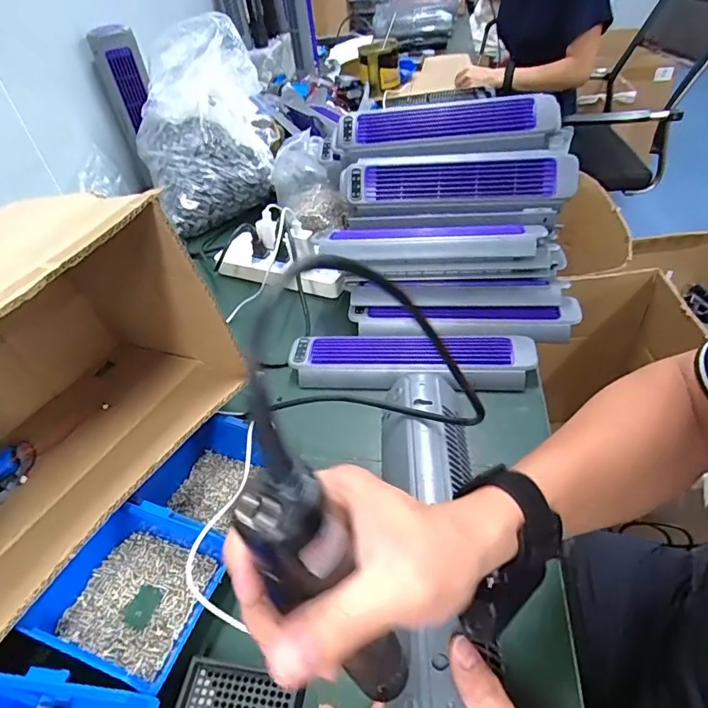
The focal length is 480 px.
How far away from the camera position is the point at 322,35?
82.43 inches

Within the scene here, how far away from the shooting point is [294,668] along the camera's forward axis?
0.585 ft

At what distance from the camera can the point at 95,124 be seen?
6.767ft

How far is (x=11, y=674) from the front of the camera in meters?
0.346

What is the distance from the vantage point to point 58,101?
2.011 metres

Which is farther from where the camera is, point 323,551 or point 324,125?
point 324,125

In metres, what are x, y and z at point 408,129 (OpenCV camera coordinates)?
(0.081, -0.332, 0.713)

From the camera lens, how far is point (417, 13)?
2106 mm

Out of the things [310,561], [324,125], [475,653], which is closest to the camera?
[310,561]

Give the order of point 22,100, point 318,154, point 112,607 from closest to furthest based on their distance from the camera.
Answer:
point 112,607 → point 318,154 → point 22,100

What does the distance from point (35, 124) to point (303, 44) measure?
126.1 cm

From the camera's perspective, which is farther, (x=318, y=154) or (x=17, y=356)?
(x=318, y=154)

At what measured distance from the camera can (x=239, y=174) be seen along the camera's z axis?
90.2 cm

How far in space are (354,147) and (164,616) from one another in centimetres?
63.9

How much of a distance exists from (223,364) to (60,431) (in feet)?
0.683

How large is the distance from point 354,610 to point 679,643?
17.95 inches

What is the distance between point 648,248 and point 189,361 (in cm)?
169.3

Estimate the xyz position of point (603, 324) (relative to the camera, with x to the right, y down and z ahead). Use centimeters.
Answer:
(61.6, -7.3, 118.9)

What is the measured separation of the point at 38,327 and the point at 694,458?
27.81 inches

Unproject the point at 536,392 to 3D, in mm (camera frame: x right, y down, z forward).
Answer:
(215, 45, 567)

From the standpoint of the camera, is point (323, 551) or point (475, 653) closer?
point (323, 551)

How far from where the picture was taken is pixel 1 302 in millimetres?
333

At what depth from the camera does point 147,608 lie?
415mm
